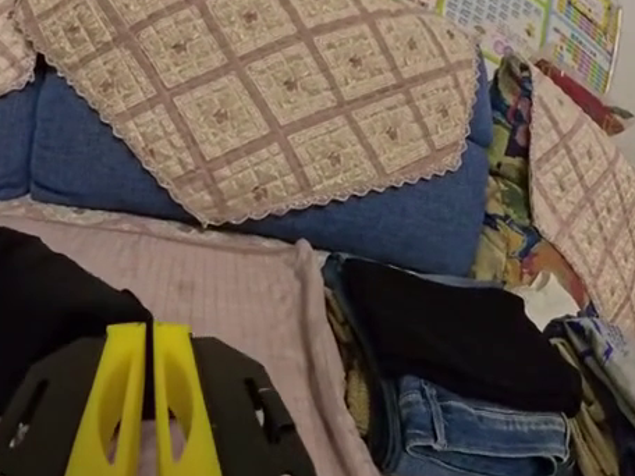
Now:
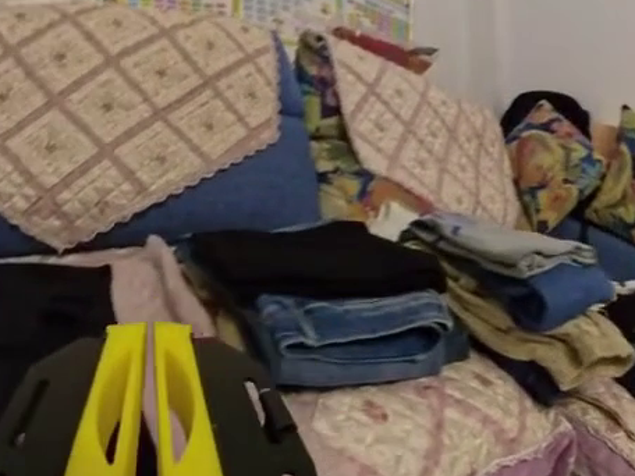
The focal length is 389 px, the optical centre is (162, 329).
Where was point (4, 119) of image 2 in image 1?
[176, 72]
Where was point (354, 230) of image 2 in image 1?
[510, 309]
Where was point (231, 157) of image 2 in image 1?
[407, 176]
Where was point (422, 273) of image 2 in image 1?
[563, 397]
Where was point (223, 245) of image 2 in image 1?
[378, 292]
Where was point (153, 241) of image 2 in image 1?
[303, 246]
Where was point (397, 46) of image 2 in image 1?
[596, 98]
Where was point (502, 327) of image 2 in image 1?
[606, 472]
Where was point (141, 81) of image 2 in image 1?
[332, 65]
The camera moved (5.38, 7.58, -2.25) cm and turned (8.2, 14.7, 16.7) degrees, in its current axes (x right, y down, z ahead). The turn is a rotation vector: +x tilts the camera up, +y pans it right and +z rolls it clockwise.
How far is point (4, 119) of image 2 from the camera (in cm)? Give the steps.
Match in image 1: (176, 72)
Lens distortion: too large to triangulate
Depth by eye ≈ 67.2 cm
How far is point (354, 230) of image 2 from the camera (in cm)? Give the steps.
Match in image 1: (510, 309)
Lens distortion: too large to triangulate
Depth by eye ≈ 61.2 cm
